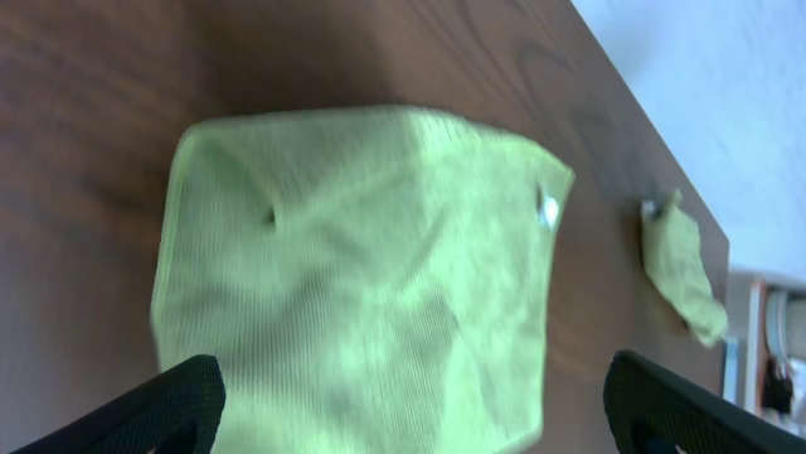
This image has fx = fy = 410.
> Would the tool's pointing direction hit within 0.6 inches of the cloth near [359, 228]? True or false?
false
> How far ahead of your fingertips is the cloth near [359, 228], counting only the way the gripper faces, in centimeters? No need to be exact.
Along the tool axis, the cloth near [359, 228] sits beyond the tool tip by 13 centimeters.
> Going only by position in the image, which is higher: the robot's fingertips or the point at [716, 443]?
The robot's fingertips are higher in the image.
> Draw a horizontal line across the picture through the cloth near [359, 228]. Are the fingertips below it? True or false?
True.
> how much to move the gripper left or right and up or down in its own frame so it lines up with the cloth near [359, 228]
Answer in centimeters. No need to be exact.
The sideways and vertical offset from the gripper's axis to the cloth near [359, 228] is 3 centimeters to the left and 3 centimeters down.
